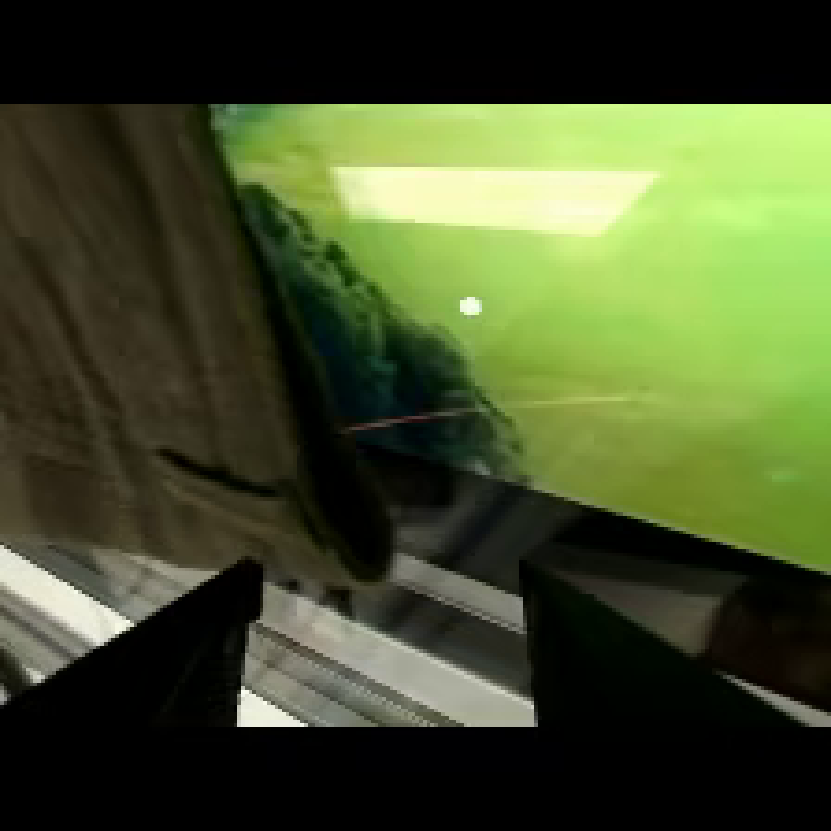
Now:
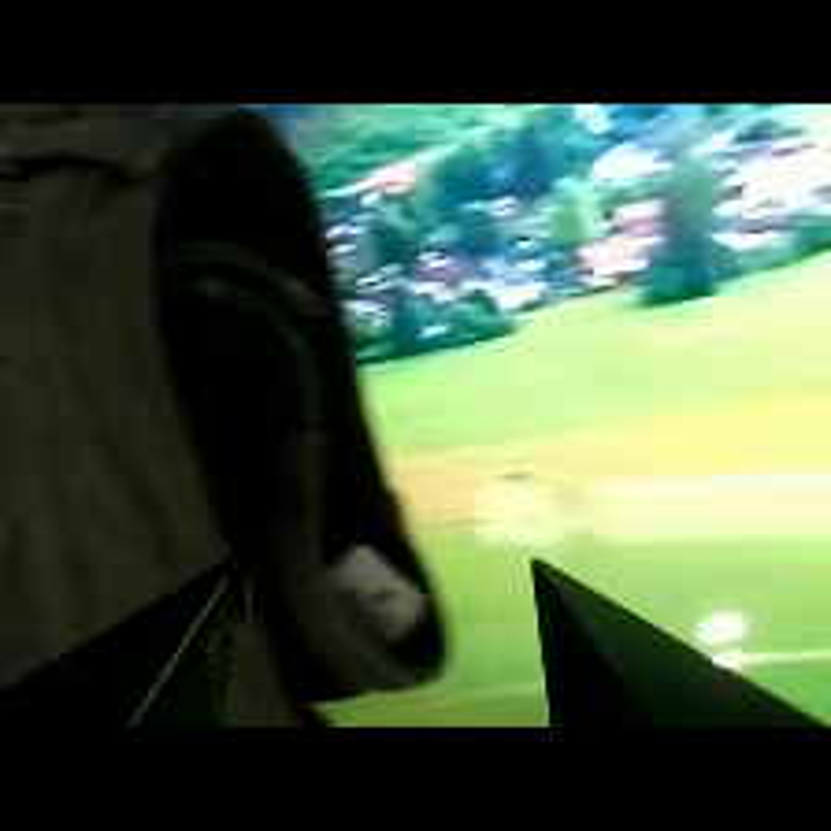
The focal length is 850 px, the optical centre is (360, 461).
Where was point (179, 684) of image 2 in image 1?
on the gripper
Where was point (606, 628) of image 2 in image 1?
on the gripper
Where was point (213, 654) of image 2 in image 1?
on the gripper
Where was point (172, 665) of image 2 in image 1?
on the gripper
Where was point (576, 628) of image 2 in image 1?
on the gripper
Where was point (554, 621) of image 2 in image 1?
on the gripper
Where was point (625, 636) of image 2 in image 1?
on the gripper
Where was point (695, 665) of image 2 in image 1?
on the gripper
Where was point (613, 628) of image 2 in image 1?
on the gripper
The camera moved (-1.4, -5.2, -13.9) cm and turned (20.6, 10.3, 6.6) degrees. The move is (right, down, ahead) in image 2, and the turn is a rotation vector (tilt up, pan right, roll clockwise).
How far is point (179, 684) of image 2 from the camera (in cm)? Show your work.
Match in image 1: it moves with the camera, so can't triangulate
Depth ≈ 12.8 cm
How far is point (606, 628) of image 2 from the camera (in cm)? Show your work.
Match in image 1: it moves with the camera, so can't triangulate
Depth ≈ 13.2 cm
